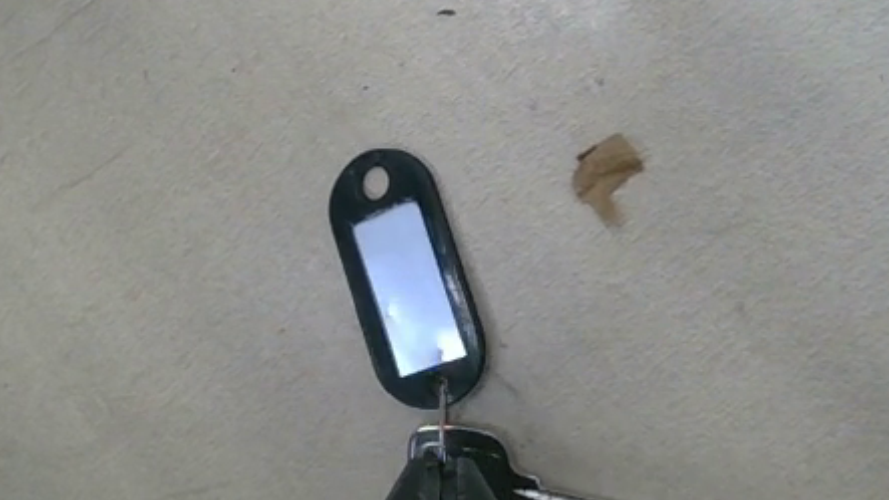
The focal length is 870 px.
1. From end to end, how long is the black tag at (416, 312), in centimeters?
roughly 4.5 cm
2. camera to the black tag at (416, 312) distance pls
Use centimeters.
roughly 15.9 cm
